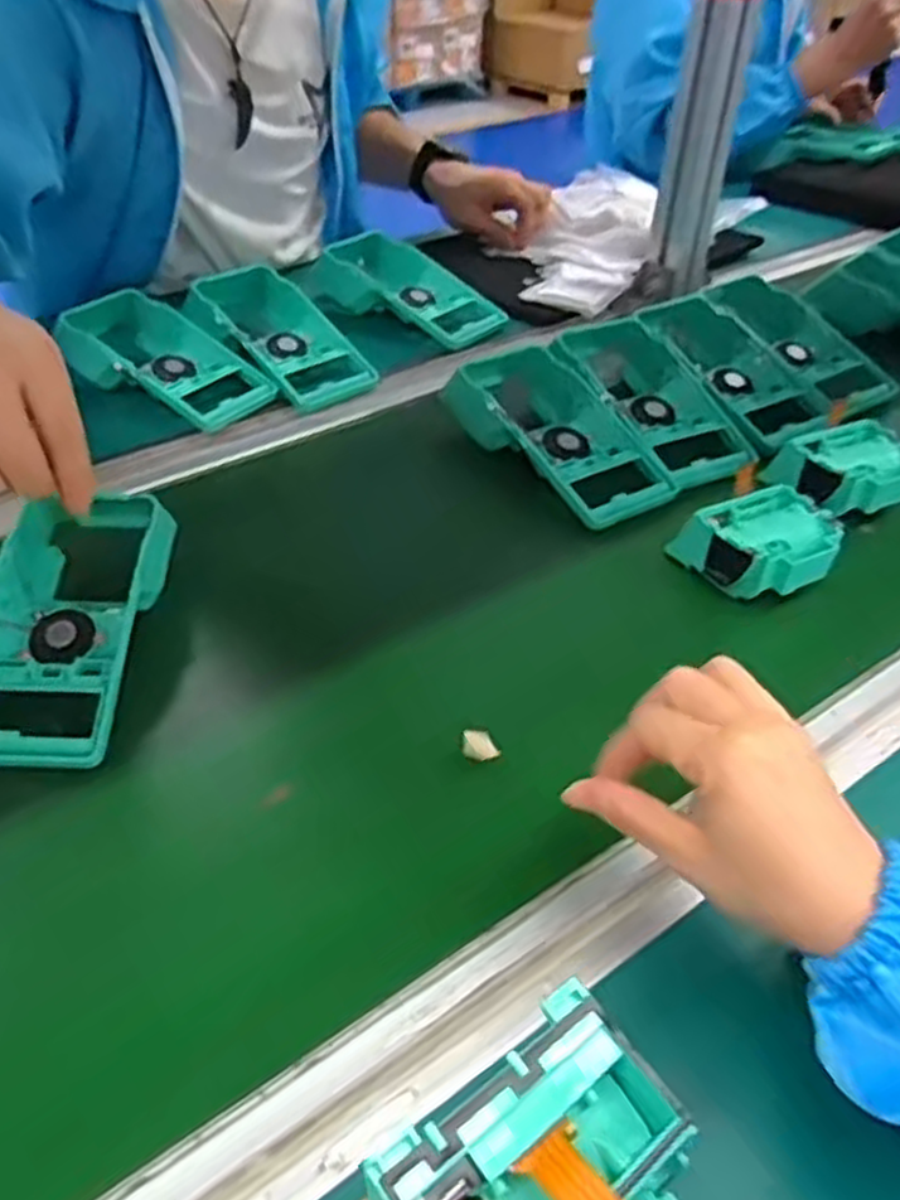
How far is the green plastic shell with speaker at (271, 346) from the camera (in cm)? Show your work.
Endpoints: (211, 276), (352, 398)
Actual span ≈ 15.8 cm
Apparent span = √((352 - 211)² + (398 - 276)²) = 186 px
Focal length ≈ 890 px
Depth = focal length · actual span / apparent span = 890 · 15.8 / 186 = 75.6 cm
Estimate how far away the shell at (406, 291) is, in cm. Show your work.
Endpoints: (347, 239), (486, 339)
Actual span ≈ 16.0 cm
Apparent span = √((486 - 347)² + (339 - 239)²) = 171 px
Depth = focal length · actual span / apparent span = 890 · 16.0 / 171 = 83.3 cm
